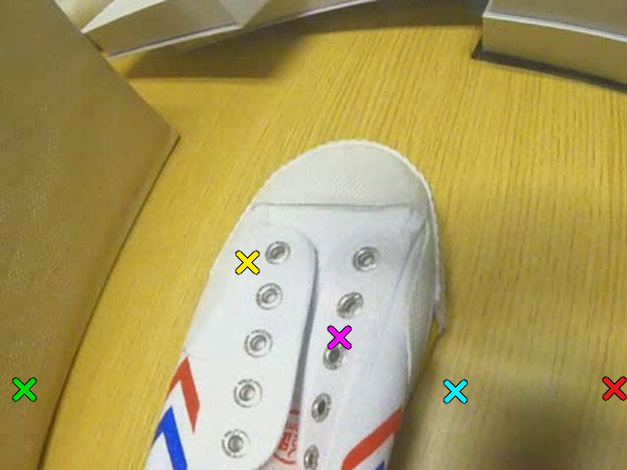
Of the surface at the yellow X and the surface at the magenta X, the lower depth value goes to the surface at the magenta X.
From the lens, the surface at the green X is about 204 millimetres away.
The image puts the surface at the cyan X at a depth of 167 millimetres.
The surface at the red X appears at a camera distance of 147 millimetres.
